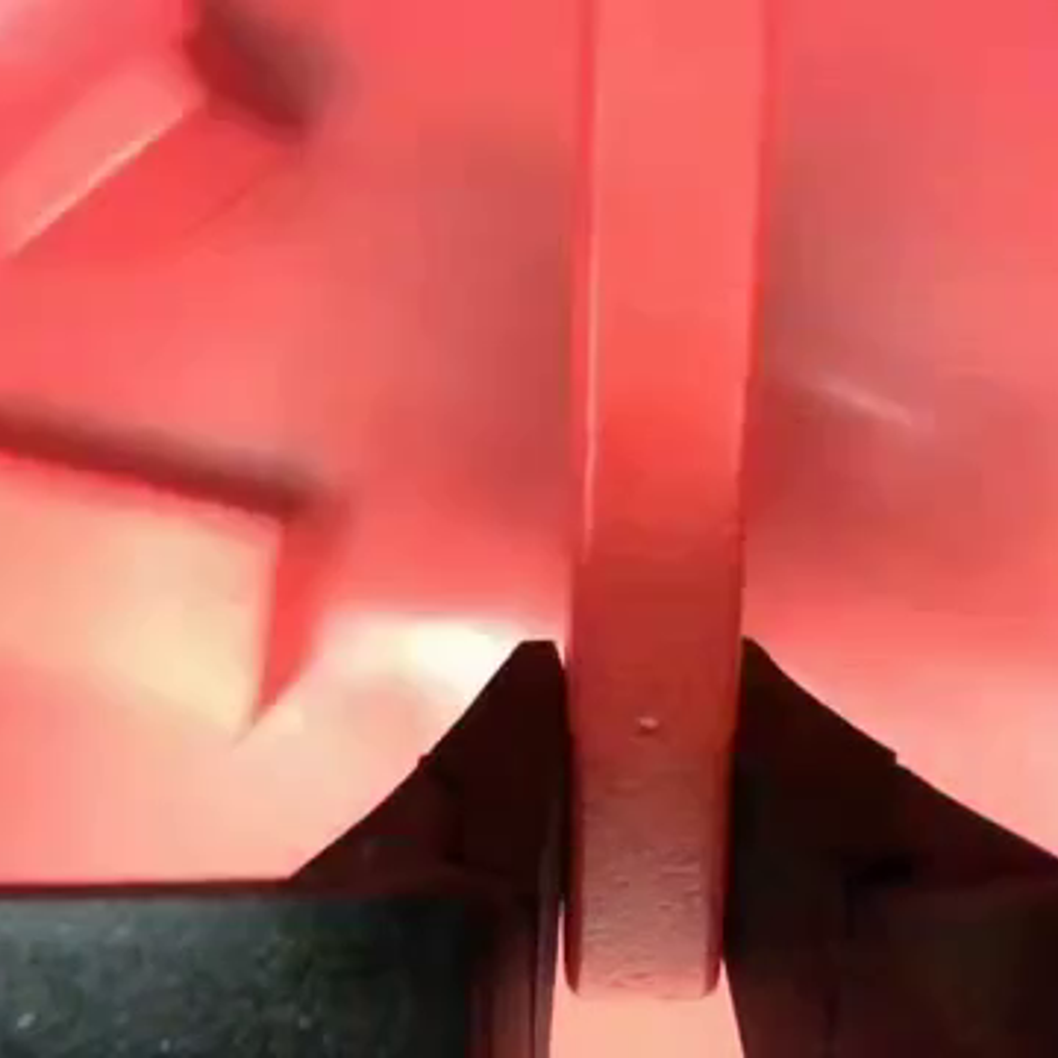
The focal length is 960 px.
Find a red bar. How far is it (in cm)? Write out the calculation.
Position in the image: (680, 57)
Endpoints: (583, 493), (738, 499)
Size in pixels = √((738 − 583)² + (499 − 493)²) = 155 px
Real size ≈ 1.2 cm
Depth = focal length × real size ÷ size in pixels = 960 × 1.2 ÷ 155 = 7.4 cm
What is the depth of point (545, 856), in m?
0.067
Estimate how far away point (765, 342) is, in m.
0.132
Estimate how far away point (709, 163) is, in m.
0.071
